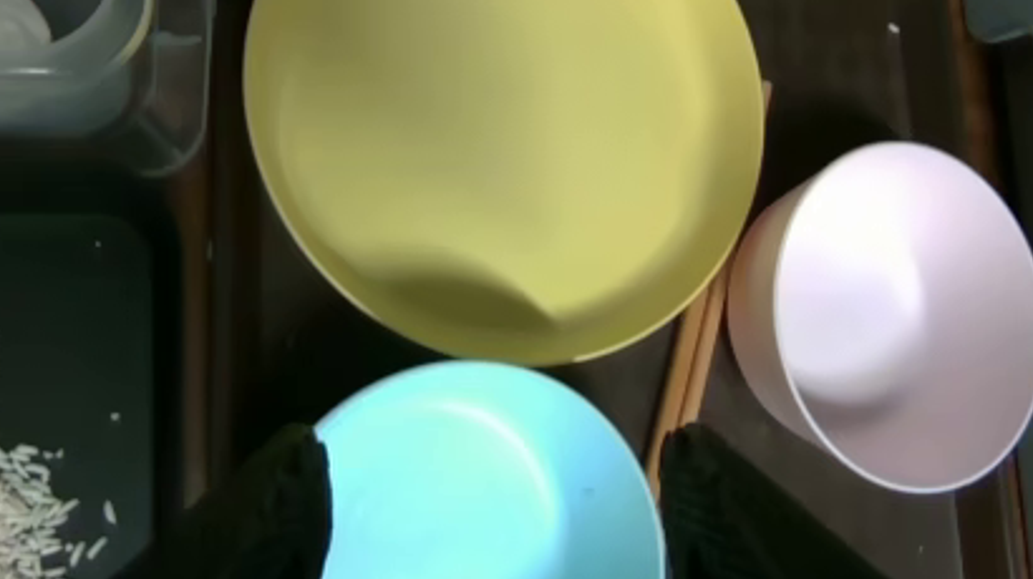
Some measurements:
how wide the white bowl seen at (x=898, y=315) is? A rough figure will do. Maybe 118 mm.
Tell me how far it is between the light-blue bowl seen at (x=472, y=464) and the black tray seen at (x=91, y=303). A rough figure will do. It comes to 128 mm.
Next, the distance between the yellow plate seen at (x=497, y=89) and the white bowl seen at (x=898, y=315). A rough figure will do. That's roughly 185 mm.
